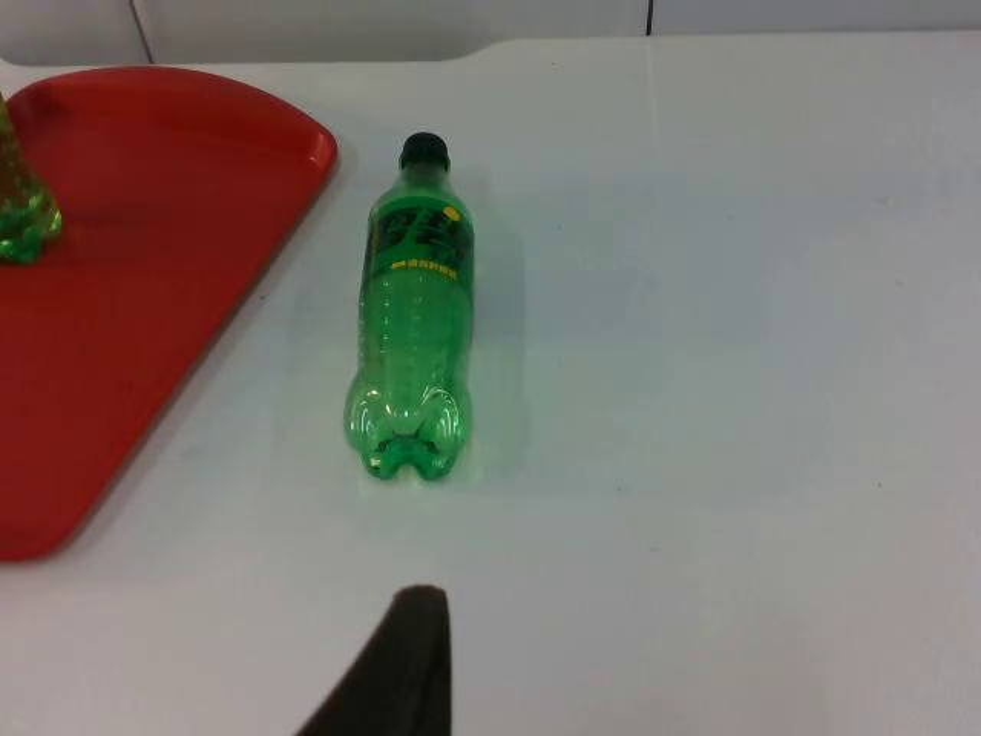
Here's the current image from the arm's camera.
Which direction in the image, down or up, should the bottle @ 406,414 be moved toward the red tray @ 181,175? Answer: up
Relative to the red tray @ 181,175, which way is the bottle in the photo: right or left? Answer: right
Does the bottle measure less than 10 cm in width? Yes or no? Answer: yes
